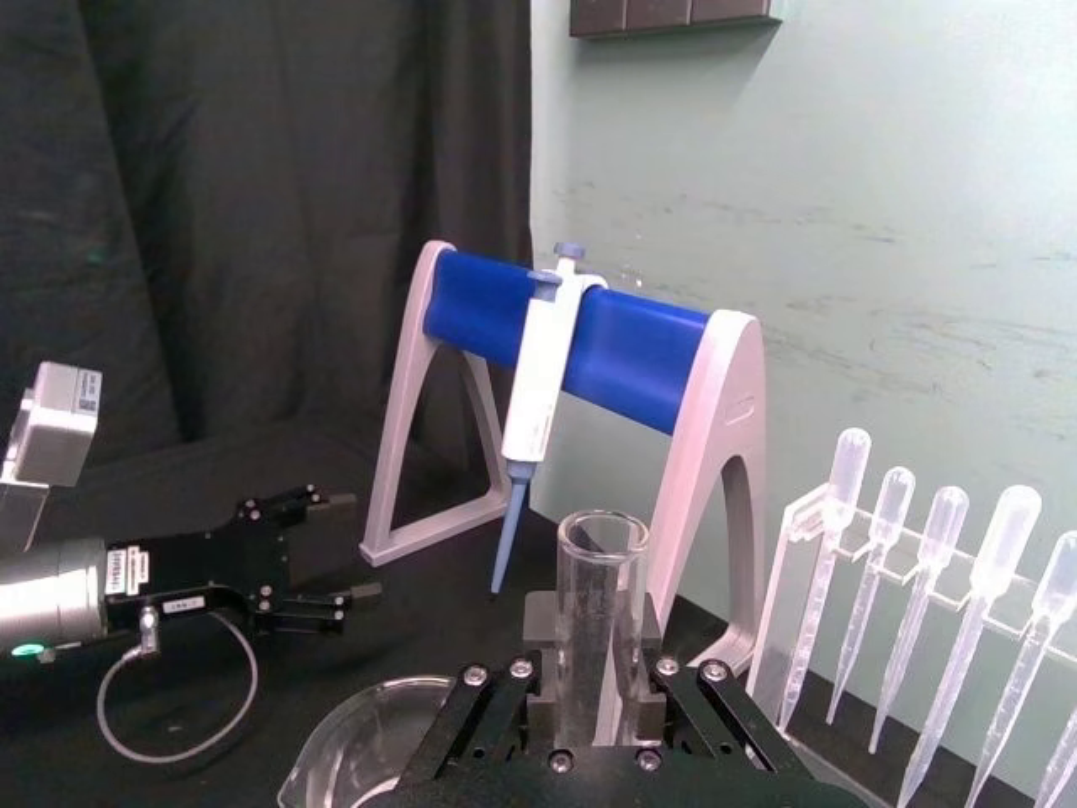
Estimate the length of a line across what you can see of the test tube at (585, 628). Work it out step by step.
Actual size ≈ 1.7 cm
Endpoints: (555, 628), (639, 630)
Size in the image = √((639 − 555)² + (630 − 628)²) = 84 px
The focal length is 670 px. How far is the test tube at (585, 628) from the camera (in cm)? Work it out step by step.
Distance = focal length × actual size / size in the image = 670 × 1.7 / 84 = 13.6 cm
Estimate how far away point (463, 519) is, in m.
0.653
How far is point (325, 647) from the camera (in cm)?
49.8
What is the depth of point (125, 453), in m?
0.733
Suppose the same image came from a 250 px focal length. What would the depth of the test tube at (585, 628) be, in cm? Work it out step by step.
Distance = focal length × actual size / size in the image = 250 × 1.7 / 84 = 5.1 cm
